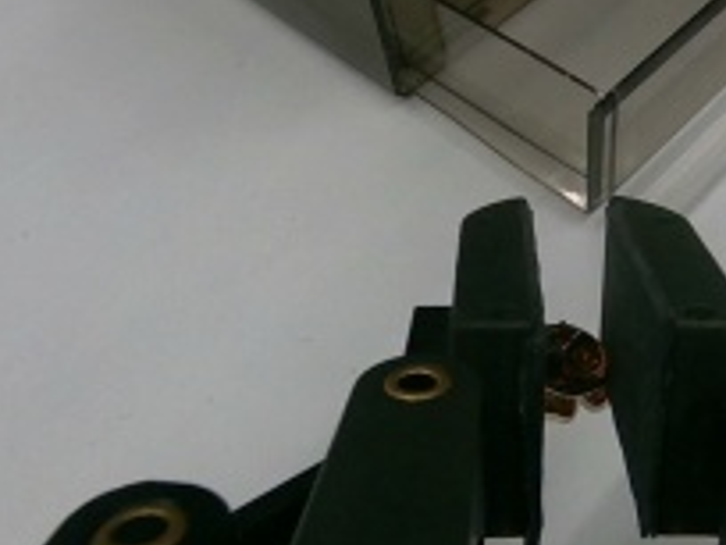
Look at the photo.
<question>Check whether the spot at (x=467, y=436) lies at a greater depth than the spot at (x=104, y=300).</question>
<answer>No.</answer>
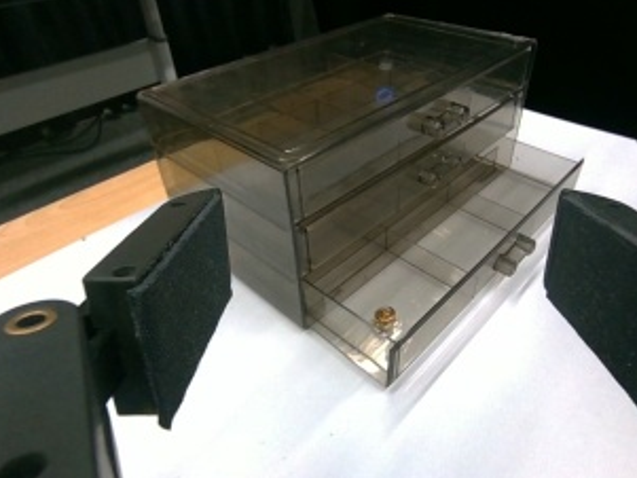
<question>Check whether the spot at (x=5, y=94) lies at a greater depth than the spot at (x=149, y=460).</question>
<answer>Yes.</answer>
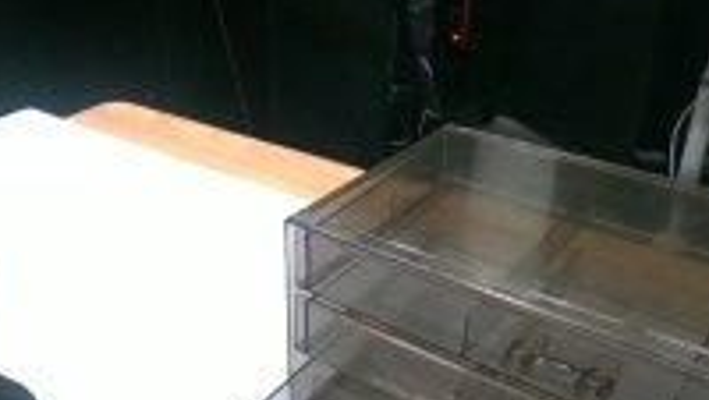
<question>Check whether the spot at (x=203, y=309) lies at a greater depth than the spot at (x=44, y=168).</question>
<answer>No.</answer>
